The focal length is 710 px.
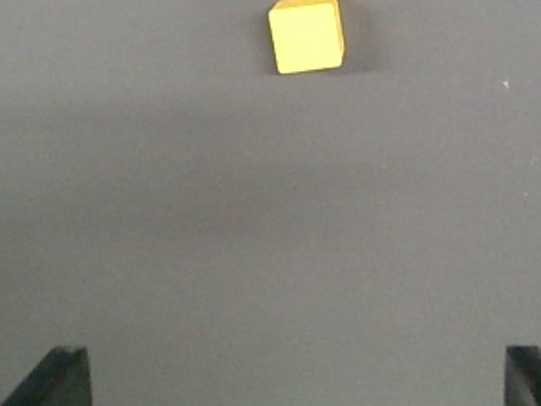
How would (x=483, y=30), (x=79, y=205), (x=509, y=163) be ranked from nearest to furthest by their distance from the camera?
1. (x=483, y=30)
2. (x=509, y=163)
3. (x=79, y=205)

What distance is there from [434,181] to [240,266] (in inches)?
7.72

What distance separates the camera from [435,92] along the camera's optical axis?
582mm

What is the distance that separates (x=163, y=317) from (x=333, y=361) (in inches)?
6.66

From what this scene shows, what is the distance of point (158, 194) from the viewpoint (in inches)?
25.85

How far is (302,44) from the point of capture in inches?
20.79

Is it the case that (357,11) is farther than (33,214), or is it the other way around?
(33,214)

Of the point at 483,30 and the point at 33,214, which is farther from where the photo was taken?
the point at 33,214

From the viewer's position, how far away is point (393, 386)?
70.5cm

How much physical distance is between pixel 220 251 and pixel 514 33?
327 mm

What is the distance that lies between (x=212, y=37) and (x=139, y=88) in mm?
81

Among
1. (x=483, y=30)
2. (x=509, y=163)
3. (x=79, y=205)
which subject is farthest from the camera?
(x=79, y=205)

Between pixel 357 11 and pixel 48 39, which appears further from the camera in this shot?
pixel 48 39

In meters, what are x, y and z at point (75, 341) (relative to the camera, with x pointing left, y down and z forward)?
(0.189, 0.133, 0.732)

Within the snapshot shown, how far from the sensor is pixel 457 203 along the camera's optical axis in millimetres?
620

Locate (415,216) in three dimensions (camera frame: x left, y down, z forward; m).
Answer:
(-0.131, 0.012, 0.630)

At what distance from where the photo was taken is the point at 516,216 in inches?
24.28

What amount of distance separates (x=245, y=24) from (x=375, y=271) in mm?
253

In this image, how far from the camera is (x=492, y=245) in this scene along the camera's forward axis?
2.071 feet

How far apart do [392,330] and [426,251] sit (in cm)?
8.9

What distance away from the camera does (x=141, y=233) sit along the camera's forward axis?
2.213ft

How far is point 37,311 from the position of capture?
0.724 m

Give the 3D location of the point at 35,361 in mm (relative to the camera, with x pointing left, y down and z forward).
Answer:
(232, 155, 748)
